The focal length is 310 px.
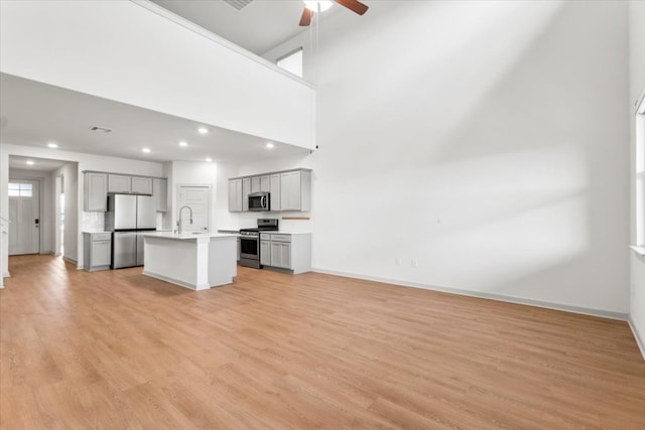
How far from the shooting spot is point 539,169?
13.5 ft

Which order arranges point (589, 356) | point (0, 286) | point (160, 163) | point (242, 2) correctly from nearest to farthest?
1. point (589, 356)
2. point (0, 286)
3. point (242, 2)
4. point (160, 163)

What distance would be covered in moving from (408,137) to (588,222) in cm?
276

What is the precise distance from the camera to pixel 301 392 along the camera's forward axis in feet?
7.06

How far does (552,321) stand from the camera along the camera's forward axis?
358 centimetres

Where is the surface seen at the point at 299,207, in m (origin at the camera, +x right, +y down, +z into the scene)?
(-0.49, -0.15, 6.79)

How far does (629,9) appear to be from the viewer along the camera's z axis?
358 cm

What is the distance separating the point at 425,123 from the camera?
5215mm

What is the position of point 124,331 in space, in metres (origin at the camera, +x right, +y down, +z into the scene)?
(-2.05, 1.21, 3.26)

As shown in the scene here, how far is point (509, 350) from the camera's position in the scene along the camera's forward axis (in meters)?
2.82

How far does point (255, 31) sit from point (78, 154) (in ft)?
16.3

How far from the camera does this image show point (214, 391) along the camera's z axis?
85.0 inches

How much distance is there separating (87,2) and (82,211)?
17.9ft

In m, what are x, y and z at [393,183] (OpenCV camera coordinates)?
(1.26, -0.56, 5.60)

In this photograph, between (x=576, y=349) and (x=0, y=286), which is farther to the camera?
(x=0, y=286)

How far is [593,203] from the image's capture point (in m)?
3.79

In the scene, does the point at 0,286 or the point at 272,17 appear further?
the point at 272,17

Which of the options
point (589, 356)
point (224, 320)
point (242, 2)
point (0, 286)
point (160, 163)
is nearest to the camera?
point (589, 356)

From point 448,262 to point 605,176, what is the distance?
2.18 m

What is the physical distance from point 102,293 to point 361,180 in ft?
15.5

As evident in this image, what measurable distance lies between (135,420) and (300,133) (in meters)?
5.52

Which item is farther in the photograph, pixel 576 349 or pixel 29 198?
pixel 29 198

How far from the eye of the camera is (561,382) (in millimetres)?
2289
